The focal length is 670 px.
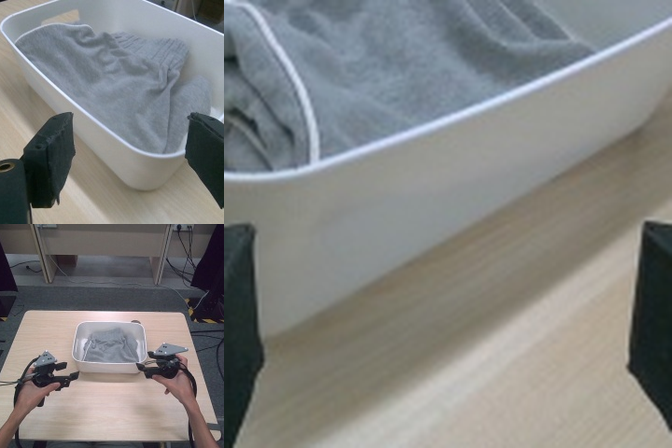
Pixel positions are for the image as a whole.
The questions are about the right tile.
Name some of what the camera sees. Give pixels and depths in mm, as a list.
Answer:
- garment [339, 17]: 300 mm

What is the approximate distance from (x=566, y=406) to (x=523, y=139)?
97mm

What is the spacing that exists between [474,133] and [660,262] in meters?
0.111

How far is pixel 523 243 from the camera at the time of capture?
0.941 ft

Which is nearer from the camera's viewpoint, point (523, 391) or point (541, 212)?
point (523, 391)

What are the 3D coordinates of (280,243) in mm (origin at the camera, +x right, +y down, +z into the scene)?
(-46, 5, 179)

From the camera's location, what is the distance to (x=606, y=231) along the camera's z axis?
302 mm

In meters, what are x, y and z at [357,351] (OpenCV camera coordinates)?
(-0.033, 0.046, 0.237)

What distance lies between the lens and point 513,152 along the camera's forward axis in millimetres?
236

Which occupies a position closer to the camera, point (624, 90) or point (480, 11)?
point (624, 90)

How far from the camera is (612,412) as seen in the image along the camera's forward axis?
24.6 cm

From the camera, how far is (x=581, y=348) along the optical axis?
0.260 meters

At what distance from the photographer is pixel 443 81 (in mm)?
305

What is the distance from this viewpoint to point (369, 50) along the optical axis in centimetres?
30.2

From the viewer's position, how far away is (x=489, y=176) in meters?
0.239

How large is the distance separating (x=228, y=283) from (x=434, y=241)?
0.176 metres

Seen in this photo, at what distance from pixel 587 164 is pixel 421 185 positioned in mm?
146

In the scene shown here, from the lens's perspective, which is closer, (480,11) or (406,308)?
(406,308)
